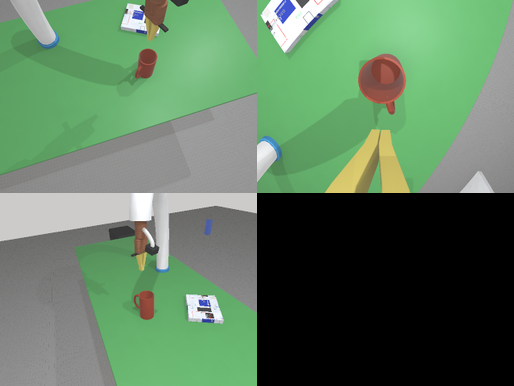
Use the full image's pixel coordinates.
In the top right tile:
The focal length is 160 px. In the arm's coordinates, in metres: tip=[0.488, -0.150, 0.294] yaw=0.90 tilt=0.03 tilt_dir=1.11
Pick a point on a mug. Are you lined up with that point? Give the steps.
Mug: at (382, 80)
Going straight down, the gripper lands at: (389, 76)
Offset right in the image ≈ -0.014 m
Offset up in the image ≈ -0.008 m
Image right, in the arm's axes = (cos(yaw), sin(yaw)) = (cos(0.90), sin(0.90)) = (0.622, 0.783)
Image up, in the arm's axes = (-sin(yaw), cos(yaw)) = (-0.783, 0.622)
Move = offset right * image right + offset up * image up = -0.014 * (0.622, 0.783) + (-0.008) * (-0.783, 0.622) = (-0.002, -0.016) m
New position = tip + move = (0.488, -0.150) + (-0.002, -0.016) = (0.486, -0.166) m
Length of the move = sqrt((-0.002)^2 + (-0.016)^2) = 0.016 m
Lined up (within 0.02 m)? 0.016 < 0.02, so yes
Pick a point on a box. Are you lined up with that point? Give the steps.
Box: at (298, 6)
Going straight down, the gripper lands at: (389, 76)
Offset right in the image ≈ -0.199 m
Offset up in the image ≈ 0.162 m
Image right, in the arm's axes = (cos(yaw), sin(yaw)) = (cos(0.90), sin(0.90)) = (0.622, 0.783)
Image up, in the arm's axes = (-sin(yaw), cos(yaw)) = (-0.783, 0.622)
Move = offset right * image right + offset up * image up = -0.199 * (0.622, 0.783) + 0.162 * (-0.783, 0.622) = (-0.251, -0.055) m
New position = tip + move = (0.488, -0.150) + (-0.251, -0.055) = (0.237, -0.205) m
Length of the move = sqrt((-0.251)^2 + (-0.055)^2) = 0.257 m
Lined up (within 0.02 m)? 0.257 >= 0.02, so no
